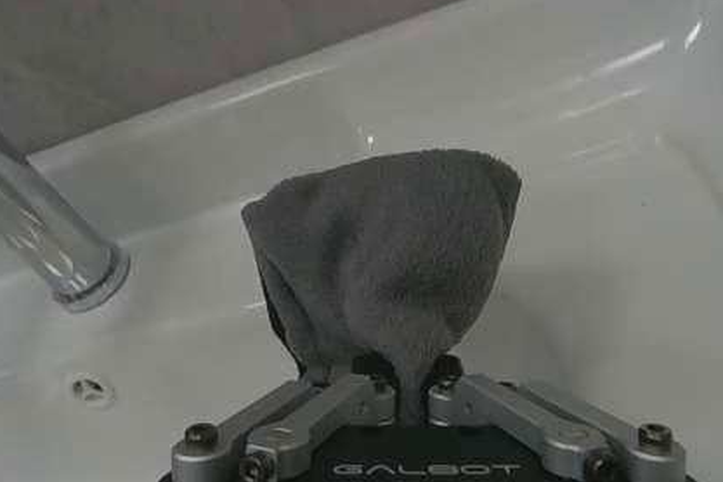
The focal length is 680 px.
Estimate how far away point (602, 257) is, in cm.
29.5
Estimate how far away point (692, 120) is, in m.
0.317
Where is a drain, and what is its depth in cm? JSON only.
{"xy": [91, 389], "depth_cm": 39.5}
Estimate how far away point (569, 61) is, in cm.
35.8
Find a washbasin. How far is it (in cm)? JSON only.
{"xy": [718, 266], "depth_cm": 26.7}
